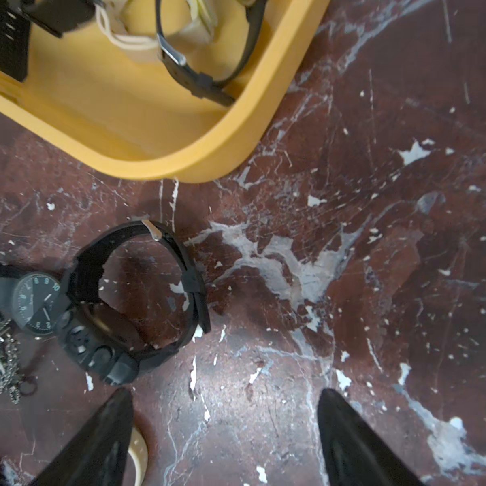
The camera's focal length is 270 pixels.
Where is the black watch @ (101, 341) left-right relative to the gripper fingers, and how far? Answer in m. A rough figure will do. 0.06m left
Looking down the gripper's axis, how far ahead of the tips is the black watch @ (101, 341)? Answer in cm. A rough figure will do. 3cm
